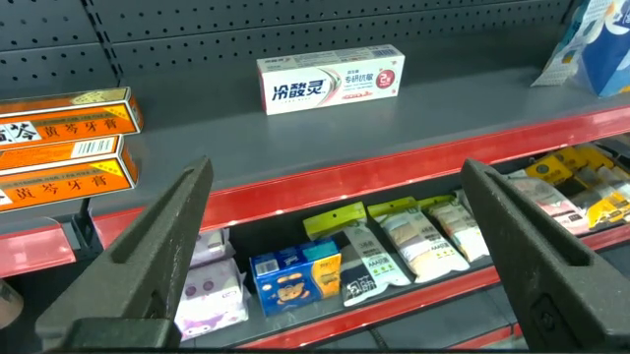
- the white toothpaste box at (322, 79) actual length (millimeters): 191
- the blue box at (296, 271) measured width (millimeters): 157
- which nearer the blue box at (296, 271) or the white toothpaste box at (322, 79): white toothpaste box
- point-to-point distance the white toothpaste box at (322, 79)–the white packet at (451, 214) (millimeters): 562
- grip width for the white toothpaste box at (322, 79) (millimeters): 69
